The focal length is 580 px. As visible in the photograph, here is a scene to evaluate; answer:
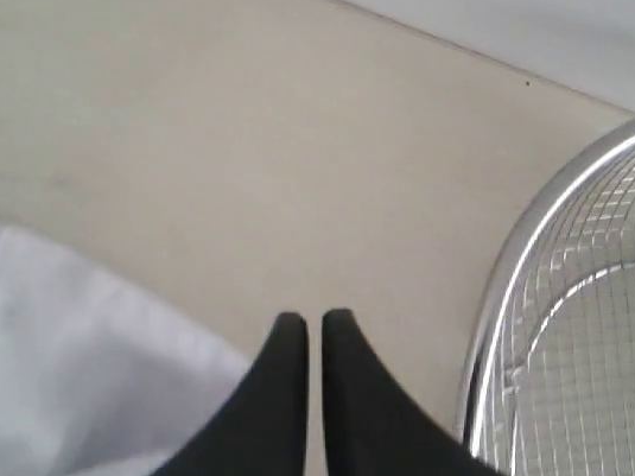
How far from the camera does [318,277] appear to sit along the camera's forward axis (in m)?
0.217

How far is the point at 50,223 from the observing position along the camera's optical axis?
20.2cm

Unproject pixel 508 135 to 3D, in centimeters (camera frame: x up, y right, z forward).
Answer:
(4.1, 7.7, 23.4)

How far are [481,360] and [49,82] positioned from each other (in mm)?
169

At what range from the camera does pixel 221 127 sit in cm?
21.4

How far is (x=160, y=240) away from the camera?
0.684ft

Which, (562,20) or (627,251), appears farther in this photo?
(627,251)

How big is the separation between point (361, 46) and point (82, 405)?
0.539ft

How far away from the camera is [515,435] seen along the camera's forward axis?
226 millimetres

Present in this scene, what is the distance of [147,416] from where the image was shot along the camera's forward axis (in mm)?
206

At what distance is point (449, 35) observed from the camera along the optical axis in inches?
8.86

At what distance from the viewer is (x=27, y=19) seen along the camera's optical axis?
0.668ft

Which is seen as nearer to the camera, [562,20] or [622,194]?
[562,20]

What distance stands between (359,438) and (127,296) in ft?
0.490

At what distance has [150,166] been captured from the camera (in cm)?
20.9

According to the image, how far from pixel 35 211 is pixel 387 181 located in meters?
0.126

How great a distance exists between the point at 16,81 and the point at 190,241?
0.269ft

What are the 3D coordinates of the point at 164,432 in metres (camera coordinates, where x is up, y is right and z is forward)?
(-0.066, -0.052, 0.207)

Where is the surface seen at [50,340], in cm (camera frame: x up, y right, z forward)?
(-3.4, -9.0, 20.1)

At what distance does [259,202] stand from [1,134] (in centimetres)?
9.1
